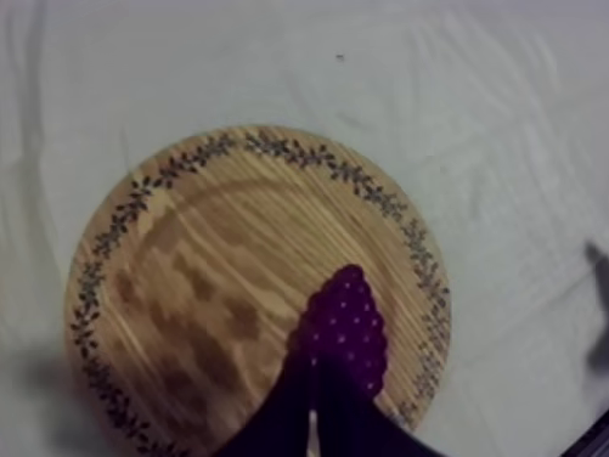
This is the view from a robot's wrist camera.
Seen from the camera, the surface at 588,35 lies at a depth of 21.0 inches.
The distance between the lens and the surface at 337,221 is 16.4 inches.
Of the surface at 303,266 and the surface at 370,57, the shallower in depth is the surface at 303,266.
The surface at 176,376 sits 14.4 inches from the camera.
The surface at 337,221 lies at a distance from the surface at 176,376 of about 7.6 inches.
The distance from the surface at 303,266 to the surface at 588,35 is 20.5 inches.
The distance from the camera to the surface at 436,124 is 18.0 inches.
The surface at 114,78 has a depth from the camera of 17.1 inches.
